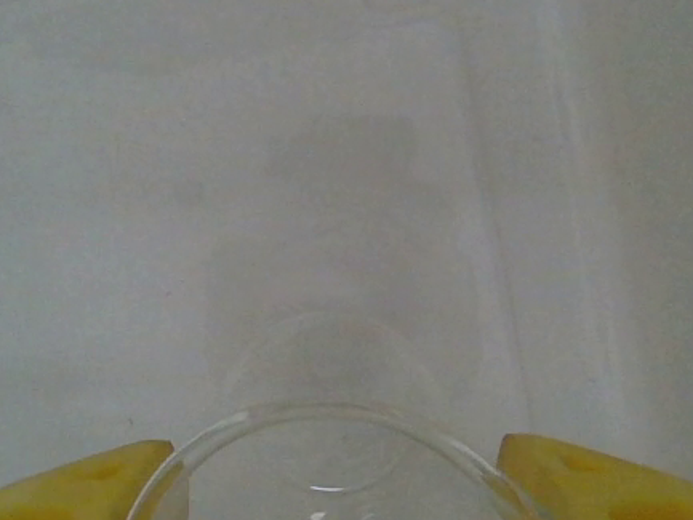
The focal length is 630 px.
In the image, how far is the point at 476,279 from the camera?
148mm

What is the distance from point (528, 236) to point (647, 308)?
0.111 feet

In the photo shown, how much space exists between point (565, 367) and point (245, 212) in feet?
0.275

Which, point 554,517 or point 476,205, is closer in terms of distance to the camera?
point 554,517

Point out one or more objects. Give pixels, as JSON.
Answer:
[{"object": "beaker", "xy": [332, 484]}]

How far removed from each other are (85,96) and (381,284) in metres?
0.080

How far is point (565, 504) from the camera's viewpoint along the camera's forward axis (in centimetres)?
7.0

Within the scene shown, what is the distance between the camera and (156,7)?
0.136 meters

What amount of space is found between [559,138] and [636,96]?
0.020m

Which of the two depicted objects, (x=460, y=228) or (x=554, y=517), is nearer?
(x=554, y=517)

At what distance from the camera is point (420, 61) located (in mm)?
140

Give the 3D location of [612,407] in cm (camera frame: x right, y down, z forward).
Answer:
(6.4, 3.5, 15.3)

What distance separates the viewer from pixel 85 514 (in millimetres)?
69

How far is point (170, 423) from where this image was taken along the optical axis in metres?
0.151

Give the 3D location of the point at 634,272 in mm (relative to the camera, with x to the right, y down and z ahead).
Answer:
(68, 3, 149)

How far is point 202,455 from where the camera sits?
15.2cm

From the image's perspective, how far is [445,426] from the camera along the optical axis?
15.3cm
